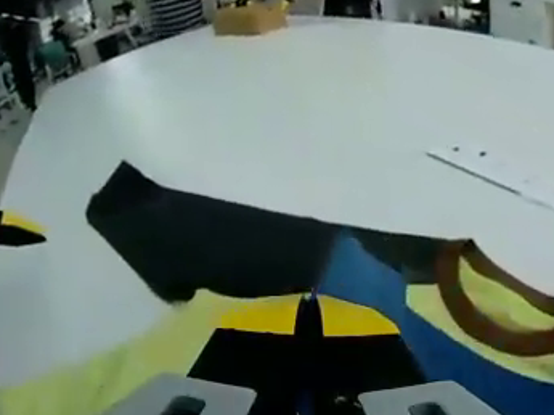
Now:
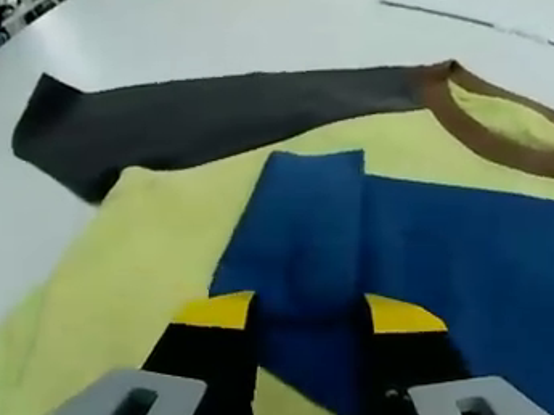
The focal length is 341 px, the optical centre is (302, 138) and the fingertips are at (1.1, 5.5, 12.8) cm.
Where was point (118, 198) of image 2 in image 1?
[190, 310]
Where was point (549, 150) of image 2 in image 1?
[521, 332]
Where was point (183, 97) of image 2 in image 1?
[244, 222]
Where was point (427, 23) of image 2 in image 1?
[463, 184]
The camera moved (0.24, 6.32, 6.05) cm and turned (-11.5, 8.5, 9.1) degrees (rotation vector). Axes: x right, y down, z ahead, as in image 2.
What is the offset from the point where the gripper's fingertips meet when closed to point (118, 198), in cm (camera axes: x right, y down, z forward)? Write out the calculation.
Match in image 1: (190, 310)
Lens distortion: too large to triangulate
Estimated depth ~ 16.7 cm
Right of the camera ~ -10.2 cm
Down from the camera ~ 3.3 cm
Offset = (right, down, depth) - fingertips = (-10.2, 3.3, 16.7) - (1.1, 5.5, 12.8) = (-11.3, -2.2, 3.9) cm
Is that point where the fingertips would close? no
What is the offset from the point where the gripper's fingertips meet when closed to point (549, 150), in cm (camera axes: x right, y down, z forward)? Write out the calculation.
Match in image 1: (521, 332)
Lens distortion: too large to triangulate
Estimated depth ~ 14.6 cm
Right of the camera ~ 13.1 cm
Down from the camera ~ 0.6 cm
Offset = (right, down, depth) - fingertips = (13.1, 0.6, 14.6) - (1.1, 5.5, 12.8) = (12.0, -4.9, 1.8) cm
Is that point where the fingertips would close? no
